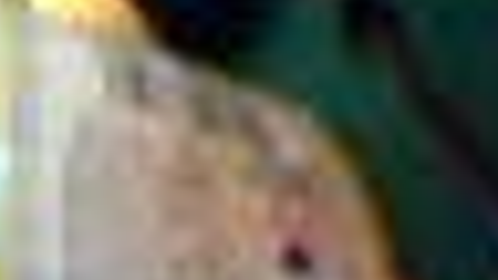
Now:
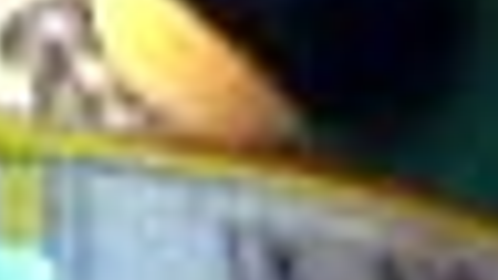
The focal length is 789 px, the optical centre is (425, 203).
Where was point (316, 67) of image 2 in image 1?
[172, 14]
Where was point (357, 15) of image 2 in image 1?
out of view
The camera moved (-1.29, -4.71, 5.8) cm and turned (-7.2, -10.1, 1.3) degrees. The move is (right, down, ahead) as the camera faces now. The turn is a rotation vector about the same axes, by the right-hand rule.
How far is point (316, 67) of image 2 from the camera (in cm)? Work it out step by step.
Same point in image 1: (172, 14)
Lens distortion: too large to triangulate
Estimated depth ≈ 12.1 cm
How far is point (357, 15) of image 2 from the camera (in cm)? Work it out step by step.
Same point in image 1: out of view, so can't triangulate
Estimated depth ≈ 12.1 cm
